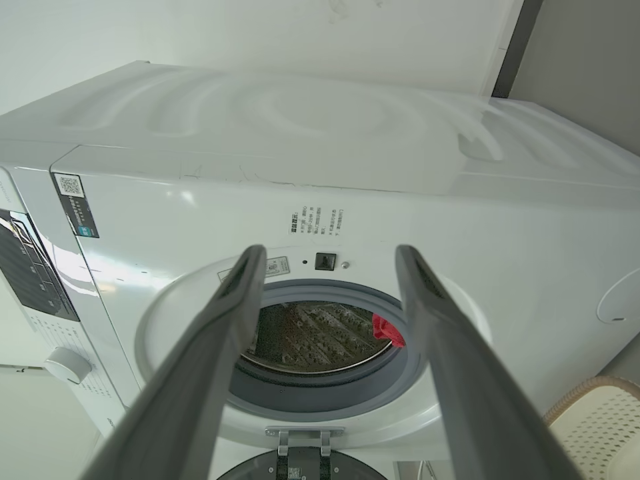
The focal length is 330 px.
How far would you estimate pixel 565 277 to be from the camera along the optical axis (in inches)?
14.25

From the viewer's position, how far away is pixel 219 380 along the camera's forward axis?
0.249 ft

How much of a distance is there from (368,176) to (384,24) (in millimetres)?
600

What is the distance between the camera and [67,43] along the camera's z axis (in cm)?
71.8

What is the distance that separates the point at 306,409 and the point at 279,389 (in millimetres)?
62

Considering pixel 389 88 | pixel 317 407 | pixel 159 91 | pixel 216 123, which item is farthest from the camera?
pixel 389 88

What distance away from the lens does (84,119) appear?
35.8 cm

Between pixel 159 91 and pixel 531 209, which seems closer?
pixel 531 209

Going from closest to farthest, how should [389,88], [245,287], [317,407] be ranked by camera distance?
[245,287]
[317,407]
[389,88]

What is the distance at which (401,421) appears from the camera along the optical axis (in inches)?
23.37

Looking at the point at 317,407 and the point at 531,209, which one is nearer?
the point at 531,209

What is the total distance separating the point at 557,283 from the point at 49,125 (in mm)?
581

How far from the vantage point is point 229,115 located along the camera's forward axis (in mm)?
424

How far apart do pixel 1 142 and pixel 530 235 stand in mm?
518

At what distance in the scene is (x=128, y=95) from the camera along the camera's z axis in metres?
0.446

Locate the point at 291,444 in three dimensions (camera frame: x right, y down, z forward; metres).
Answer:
(-0.052, 0.371, 0.597)

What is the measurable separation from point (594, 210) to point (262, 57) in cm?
72.3

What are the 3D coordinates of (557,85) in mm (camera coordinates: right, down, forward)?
(492, -323, 658)

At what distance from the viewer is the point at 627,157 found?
46.2 cm

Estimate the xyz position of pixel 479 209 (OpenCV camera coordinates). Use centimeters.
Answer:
(14.9, -2.9, 30.6)

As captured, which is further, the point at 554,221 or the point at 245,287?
the point at 554,221

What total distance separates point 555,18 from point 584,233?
2.011ft

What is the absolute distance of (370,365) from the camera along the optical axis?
0.618 metres
